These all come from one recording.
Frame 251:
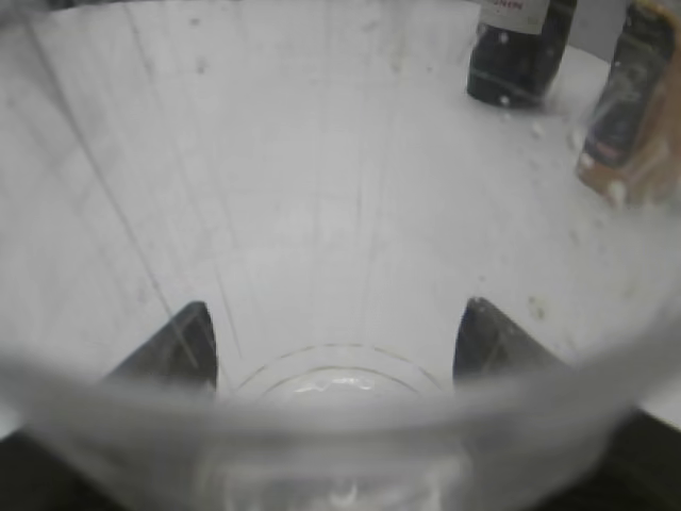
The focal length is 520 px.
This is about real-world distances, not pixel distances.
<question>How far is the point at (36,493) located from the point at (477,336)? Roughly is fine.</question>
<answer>About 80 mm.</answer>
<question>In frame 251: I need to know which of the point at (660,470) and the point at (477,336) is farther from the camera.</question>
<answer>The point at (477,336).</answer>
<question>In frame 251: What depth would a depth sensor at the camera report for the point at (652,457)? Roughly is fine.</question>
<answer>About 65 mm.</answer>
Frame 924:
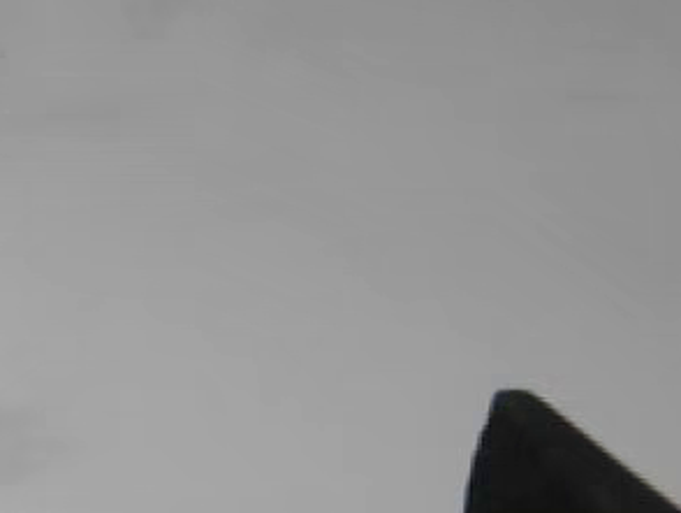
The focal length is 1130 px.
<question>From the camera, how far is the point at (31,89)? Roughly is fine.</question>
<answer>About 443 mm.</answer>
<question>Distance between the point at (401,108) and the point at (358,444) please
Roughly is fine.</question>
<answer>About 150 mm.</answer>
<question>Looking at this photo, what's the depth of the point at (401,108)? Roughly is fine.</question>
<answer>About 454 mm.</answer>
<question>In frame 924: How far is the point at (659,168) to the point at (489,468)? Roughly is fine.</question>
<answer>About 349 mm.</answer>
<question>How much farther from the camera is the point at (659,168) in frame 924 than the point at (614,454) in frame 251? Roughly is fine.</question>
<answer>381 mm.</answer>
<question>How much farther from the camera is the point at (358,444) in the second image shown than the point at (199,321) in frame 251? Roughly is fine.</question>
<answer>256 mm.</answer>
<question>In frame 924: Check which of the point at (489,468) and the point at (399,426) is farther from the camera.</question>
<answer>The point at (399,426).</answer>
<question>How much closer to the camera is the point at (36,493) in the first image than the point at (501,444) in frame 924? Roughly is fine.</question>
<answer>58 mm.</answer>
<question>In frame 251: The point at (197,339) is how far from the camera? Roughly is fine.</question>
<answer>About 104 mm.</answer>
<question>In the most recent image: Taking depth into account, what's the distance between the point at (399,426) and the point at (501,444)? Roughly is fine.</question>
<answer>About 258 mm.</answer>
